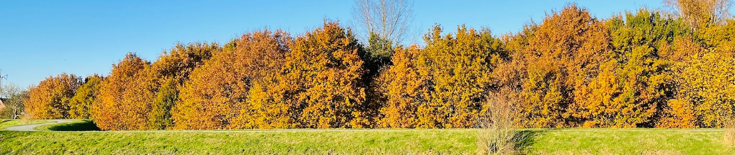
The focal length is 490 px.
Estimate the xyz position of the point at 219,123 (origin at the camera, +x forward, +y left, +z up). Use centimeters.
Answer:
(2995, 902, -282)

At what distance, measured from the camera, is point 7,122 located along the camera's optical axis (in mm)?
43469

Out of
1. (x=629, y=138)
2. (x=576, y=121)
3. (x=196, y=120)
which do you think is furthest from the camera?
(x=196, y=120)

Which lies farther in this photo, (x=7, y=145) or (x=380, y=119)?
(x=380, y=119)

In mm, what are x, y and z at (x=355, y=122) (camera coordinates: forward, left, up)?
(27812, 691, -2557)

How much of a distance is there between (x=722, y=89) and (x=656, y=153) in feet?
33.0

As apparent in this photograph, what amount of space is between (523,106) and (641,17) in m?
9.33

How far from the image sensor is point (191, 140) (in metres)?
20.5

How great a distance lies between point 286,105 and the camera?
90.6 ft

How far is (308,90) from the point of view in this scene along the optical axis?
2784cm

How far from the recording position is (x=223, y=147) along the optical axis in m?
19.5

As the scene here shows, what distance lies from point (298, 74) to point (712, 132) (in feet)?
64.3

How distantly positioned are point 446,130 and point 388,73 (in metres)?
9.23

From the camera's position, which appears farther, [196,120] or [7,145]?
[196,120]

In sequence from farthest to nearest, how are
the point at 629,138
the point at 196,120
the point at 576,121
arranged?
the point at 196,120 → the point at 576,121 → the point at 629,138

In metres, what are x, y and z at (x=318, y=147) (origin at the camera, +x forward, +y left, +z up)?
(18.89, 1.87, -2.68)

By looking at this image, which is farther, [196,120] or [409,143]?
[196,120]

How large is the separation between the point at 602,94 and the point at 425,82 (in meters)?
8.90

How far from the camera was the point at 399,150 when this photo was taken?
18.1 metres

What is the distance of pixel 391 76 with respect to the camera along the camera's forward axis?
92.1 ft

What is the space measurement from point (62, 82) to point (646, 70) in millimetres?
56363

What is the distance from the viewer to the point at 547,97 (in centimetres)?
2523

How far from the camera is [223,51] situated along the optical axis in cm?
3253
